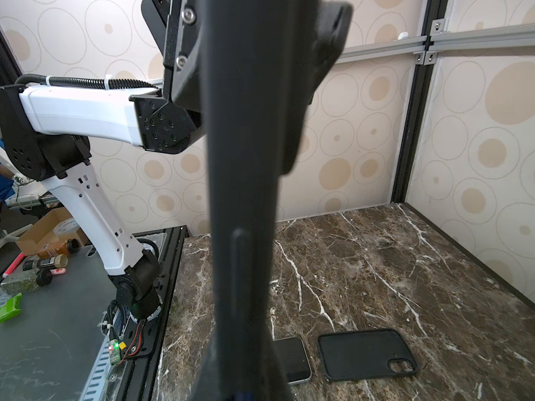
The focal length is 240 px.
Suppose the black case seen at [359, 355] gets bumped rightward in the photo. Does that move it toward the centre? no
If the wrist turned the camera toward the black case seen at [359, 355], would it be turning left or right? right
